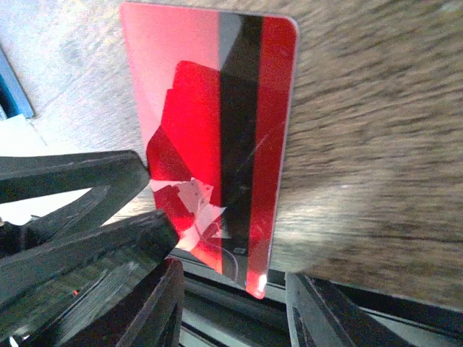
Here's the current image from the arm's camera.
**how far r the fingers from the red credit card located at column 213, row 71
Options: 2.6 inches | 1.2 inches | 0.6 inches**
2.6 inches

